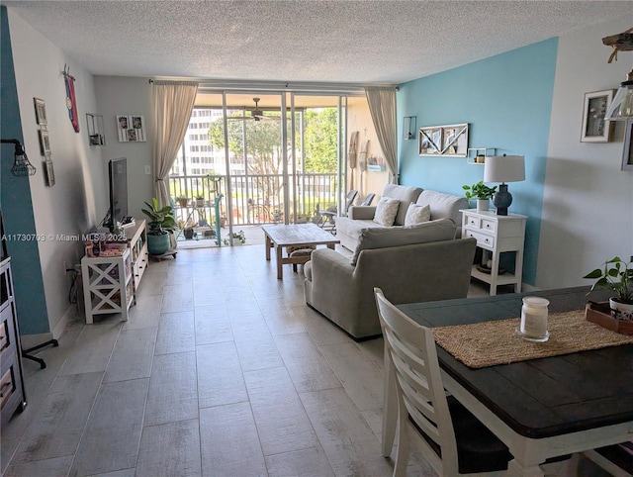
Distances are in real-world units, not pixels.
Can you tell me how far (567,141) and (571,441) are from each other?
3335 millimetres

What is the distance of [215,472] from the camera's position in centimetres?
196

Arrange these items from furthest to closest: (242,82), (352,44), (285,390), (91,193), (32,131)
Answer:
(242,82) > (91,193) > (352,44) > (32,131) > (285,390)

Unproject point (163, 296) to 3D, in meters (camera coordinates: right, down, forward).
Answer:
(-1.57, 0.59, 4.37)

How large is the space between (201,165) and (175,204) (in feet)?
2.39

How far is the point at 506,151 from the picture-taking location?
456 centimetres

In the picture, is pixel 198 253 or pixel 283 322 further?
pixel 198 253

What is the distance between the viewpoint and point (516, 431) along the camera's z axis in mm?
1143

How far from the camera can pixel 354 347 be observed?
3180 mm

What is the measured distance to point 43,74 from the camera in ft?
11.5

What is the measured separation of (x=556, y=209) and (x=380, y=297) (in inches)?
124

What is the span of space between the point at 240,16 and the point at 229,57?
1.54 metres

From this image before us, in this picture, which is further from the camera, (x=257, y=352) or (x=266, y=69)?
(x=266, y=69)

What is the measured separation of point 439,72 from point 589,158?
2.72 m

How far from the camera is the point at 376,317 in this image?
3258 millimetres

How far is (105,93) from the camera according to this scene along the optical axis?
5.72 metres

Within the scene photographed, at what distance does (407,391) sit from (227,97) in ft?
20.2

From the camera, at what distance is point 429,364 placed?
4.41 ft

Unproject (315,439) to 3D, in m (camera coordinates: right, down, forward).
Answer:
(-0.01, 1.03, 2.18)

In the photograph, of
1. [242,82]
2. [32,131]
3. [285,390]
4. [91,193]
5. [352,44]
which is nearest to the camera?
[285,390]

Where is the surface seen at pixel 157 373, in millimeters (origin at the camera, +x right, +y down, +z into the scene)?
(-1062, 903, 2852)

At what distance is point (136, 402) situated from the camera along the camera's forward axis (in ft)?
8.27

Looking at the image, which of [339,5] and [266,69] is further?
[266,69]
